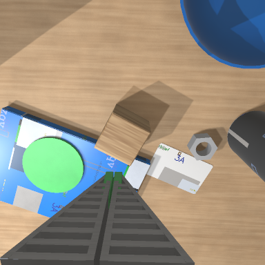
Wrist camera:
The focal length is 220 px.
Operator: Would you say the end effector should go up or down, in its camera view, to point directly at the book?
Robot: down
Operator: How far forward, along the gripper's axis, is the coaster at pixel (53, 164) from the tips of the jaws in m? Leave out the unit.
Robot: 0.15
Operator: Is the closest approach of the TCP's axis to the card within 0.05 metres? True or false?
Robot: False.
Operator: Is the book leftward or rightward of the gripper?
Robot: left
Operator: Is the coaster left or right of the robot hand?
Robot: left
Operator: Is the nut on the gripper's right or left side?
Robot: right
